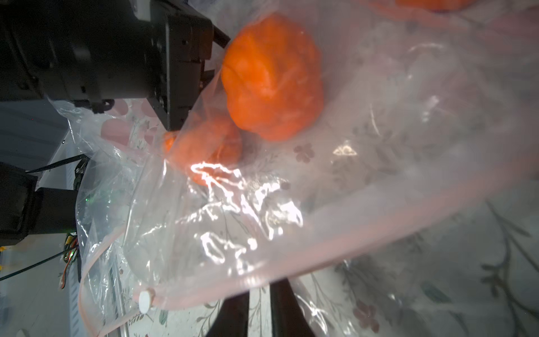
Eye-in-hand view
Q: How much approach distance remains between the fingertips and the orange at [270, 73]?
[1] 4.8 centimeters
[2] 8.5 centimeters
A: [1] 4.8 centimeters
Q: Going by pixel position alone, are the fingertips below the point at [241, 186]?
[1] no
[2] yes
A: [2] yes
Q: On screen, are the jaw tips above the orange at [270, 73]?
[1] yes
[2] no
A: [2] no
